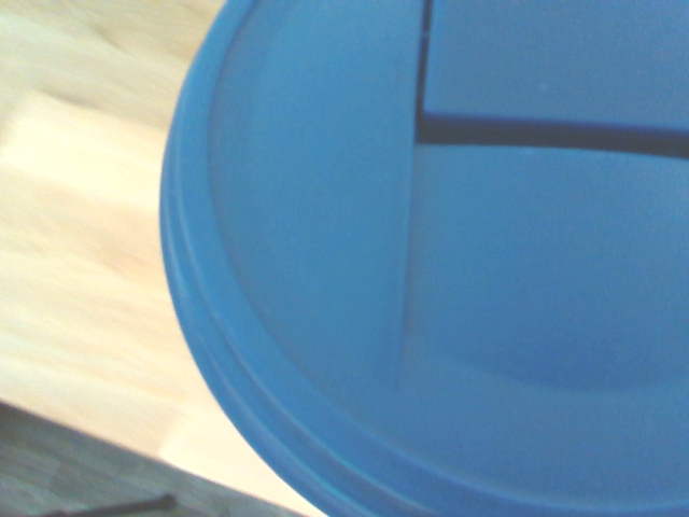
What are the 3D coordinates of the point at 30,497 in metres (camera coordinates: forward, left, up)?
(1.282, 0.614, -0.477)

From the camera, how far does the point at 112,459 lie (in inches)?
50.96

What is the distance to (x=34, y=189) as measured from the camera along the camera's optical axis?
1.478ft

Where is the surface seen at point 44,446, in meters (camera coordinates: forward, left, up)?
(1.304, 0.596, -0.384)

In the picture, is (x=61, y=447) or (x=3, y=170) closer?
(x=3, y=170)

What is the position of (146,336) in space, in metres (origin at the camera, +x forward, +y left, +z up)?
(0.426, 0.129, -0.055)

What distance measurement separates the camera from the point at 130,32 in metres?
0.48

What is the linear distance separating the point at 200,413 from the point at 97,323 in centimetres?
9.1

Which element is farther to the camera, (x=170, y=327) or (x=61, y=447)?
(x=61, y=447)

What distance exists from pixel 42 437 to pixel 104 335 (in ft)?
3.39

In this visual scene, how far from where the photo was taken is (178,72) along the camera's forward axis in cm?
47.0

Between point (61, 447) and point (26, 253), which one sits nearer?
point (26, 253)

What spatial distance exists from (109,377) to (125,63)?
0.22 metres

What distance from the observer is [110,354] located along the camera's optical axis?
1.395ft

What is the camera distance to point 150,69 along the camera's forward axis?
18.48 inches

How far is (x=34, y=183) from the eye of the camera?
17.76 inches

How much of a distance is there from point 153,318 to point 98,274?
0.05 metres

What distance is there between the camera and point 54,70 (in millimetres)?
469

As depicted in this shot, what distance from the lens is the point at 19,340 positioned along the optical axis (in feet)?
1.41

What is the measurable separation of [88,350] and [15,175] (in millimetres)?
134

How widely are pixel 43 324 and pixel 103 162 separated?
0.12 metres
